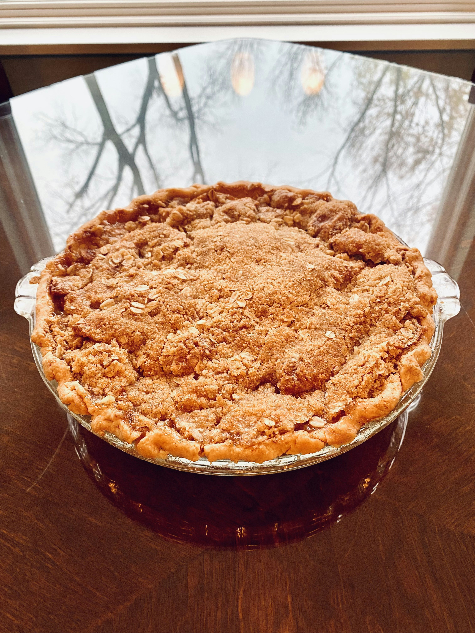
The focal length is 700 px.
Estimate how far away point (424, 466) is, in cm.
41.5
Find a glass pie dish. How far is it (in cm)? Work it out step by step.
Location: (284, 461)
Endpoints: (55, 398), (429, 376)
Size in the image = sqrt((429 - 55)^2 + (398 - 376)^2) = 375 px
True size: about 21.3 cm
Depth = focal length * true size / size in the image = 700 * 21.3 / 375 = 39.8 cm
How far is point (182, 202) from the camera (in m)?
0.526
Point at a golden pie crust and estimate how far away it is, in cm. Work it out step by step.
Location: (235, 321)
Endpoints: (35, 327), (431, 318)
Size in the image = sqrt((431 - 35)^2 + (327 - 318)^2) = 396 px
True size: about 24.8 cm
Depth = focal length * true size / size in the image = 700 * 24.8 / 396 = 43.8 cm
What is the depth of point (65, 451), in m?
0.427
